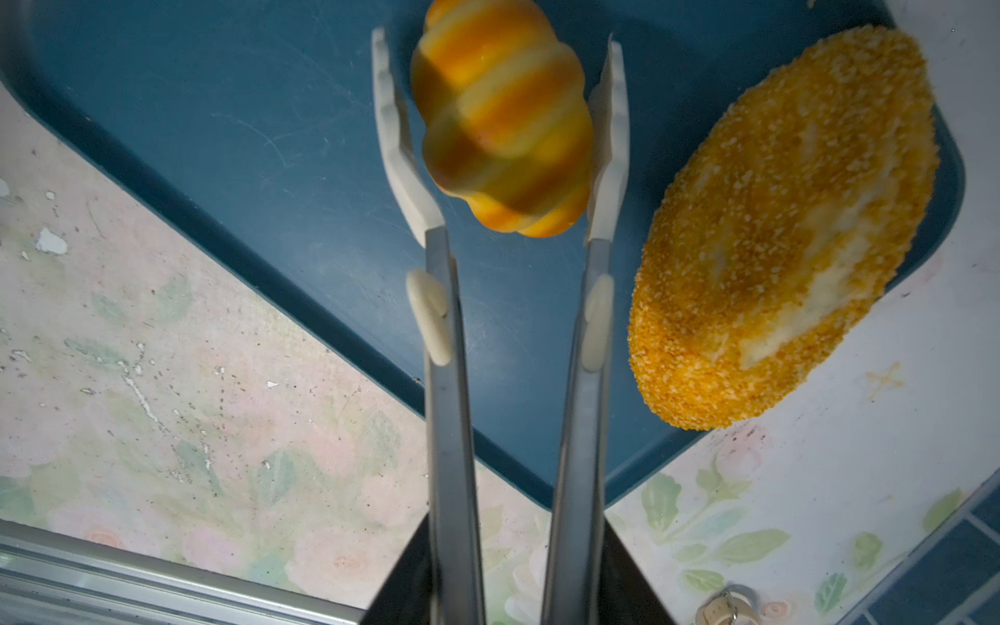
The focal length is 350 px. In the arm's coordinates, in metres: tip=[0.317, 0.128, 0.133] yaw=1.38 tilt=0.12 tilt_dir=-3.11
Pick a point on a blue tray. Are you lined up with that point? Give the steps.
Blue tray: pixel (217, 136)
Spot straight below the gripper: (509, 348)
Gap right in the image ≈ -0.137 m
Gap up in the image ≈ 0.103 m
Image right, in the arm's axes = (cos(yaw), sin(yaw)) = (cos(1.38), sin(1.38)) = (0.190, 0.982)
Image up, in the arm's axes = (-sin(yaw), cos(yaw)) = (-0.982, 0.190)
Move = gap right × image right + gap up × image up = -0.137 × (0.190, 0.982) + 0.103 × (-0.982, 0.190) = (-0.127, -0.115) m
New position = tip + move = (0.317, 0.128) + (-0.127, -0.115) = (0.190, 0.013) m
Distance to move = √((-0.127)² + (-0.115)²) = 0.171 m
Lined up (within 0.02 m)? 0.171 ≥ 0.02, so no
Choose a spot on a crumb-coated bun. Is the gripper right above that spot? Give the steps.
Crumb-coated bun: pixel (779, 227)
Spot straight below the gripper: (509, 348)
Gap right in the image ≈ 0.094 m
Gap up in the image ≈ 0.069 m
Image right, in the arm's axes = (cos(yaw), sin(yaw)) = (cos(1.38), sin(1.38)) = (0.190, 0.982)
Image up, in the arm's axes = (-sin(yaw), cos(yaw)) = (-0.982, 0.190)
Move = gap right × image right + gap up × image up = 0.094 × (0.190, 0.982) + 0.069 × (-0.982, 0.190) = (-0.050, 0.105) m
New position = tip + move = (0.317, 0.128) + (-0.050, 0.105) = (0.267, 0.233) m
Distance to move = √((-0.050)² + 0.105²) = 0.116 m
Lined up (within 0.02 m)? 0.116 ≥ 0.02, so no
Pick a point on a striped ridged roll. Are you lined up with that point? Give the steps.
Striped ridged roll: pixel (503, 123)
Spot straight below the gripper: (509, 348)
Gap right in the image ≈ -0.001 m
Gap up in the image ≈ 0.099 m
Image right, in the arm's axes = (cos(yaw), sin(yaw)) = (cos(1.38), sin(1.38)) = (0.190, 0.982)
Image up, in the arm's axes = (-sin(yaw), cos(yaw)) = (-0.982, 0.190)
Move = gap right × image right + gap up × image up = -0.001 × (0.190, 0.982) + 0.099 × (-0.982, 0.190) = (-0.097, 0.018) m
New position = tip + move = (0.317, 0.128) + (-0.097, 0.018) = (0.220, 0.146) m
Distance to move = √((-0.097)² + 0.018²) = 0.099 m
Lined up (within 0.02 m)? 0.099 ≥ 0.02, so no
